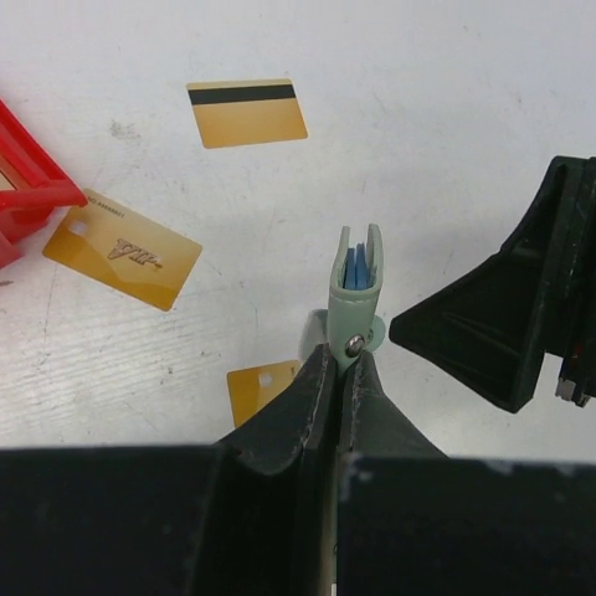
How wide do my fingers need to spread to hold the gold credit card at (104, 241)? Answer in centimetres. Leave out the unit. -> 5.2
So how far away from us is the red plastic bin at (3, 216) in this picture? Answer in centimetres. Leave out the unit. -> 24.7
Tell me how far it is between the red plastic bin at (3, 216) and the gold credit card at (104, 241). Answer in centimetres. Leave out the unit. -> 7.7
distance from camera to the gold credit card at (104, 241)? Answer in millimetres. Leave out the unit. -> 322
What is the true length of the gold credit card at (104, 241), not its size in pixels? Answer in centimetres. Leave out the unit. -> 8.5
